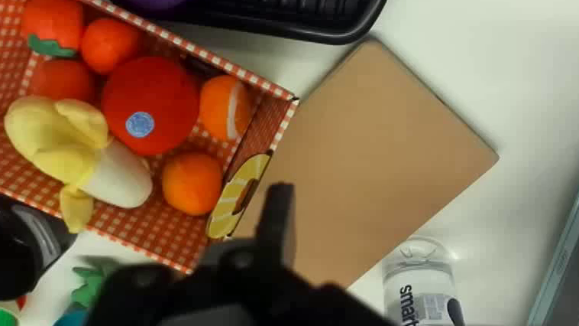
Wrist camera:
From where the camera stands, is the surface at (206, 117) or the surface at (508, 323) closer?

surface at (206, 117)

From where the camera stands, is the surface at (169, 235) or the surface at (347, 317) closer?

surface at (347, 317)

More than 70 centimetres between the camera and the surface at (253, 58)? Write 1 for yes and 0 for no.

0

